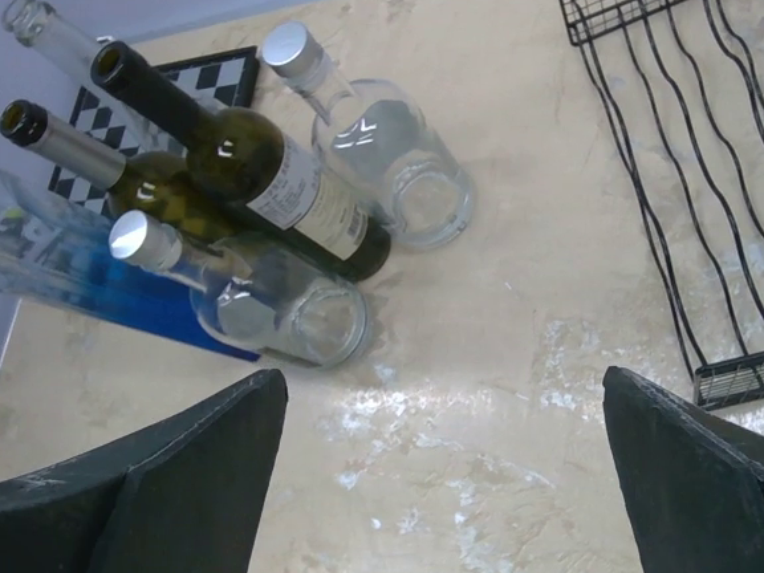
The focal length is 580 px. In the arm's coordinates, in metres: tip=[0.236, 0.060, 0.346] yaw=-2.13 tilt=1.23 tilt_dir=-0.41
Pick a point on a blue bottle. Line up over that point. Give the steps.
Blue bottle: at (27, 240)
Going straight down, the gripper lands at: (612, 498)
Error right in the picture ≈ -0.314 m
Error up in the picture ≈ 0.148 m
Picture right, in the arm's axes = (cos(yaw), sin(yaw)) = (cos(-2.13), sin(-2.13)) = (-0.531, -0.848)
Picture up, in the arm's axes = (-sin(yaw), cos(yaw)) = (0.848, -0.531)
Move = error right × picture right + error up × picture up = -0.314 × (-0.531, -0.848) + 0.148 × (0.848, -0.531) = (0.292, 0.188) m
New position = tip + move = (0.236, 0.060) + (0.292, 0.188) = (0.528, 0.248) m
Distance to move = √(0.292² + 0.188²) = 0.347 m
Lined up before the move (within 0.02 m)? 0.347 ≥ 0.02, so no
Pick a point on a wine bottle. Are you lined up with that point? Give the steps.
Wine bottle: at (254, 169)
Going straight down, the gripper lands at: (612, 498)
Error right in the picture ≈ -0.194 m
Error up in the picture ≈ 0.210 m
Picture right, in the arm's axes = (cos(yaw), sin(yaw)) = (cos(-2.13), sin(-2.13)) = (-0.531, -0.848)
Picture up, in the arm's axes = (-sin(yaw), cos(yaw)) = (0.848, -0.531)
Move = error right × picture right + error up × picture up = -0.194 × (-0.531, -0.848) + 0.210 × (0.848, -0.531) = (0.281, 0.053) m
New position = tip + move = (0.236, 0.060) + (0.281, 0.053) = (0.517, 0.113) m
Distance to move = √(0.281² + 0.053²) = 0.286 m
Lined up (within 0.02 m)? 0.286 ≥ 0.02, so no
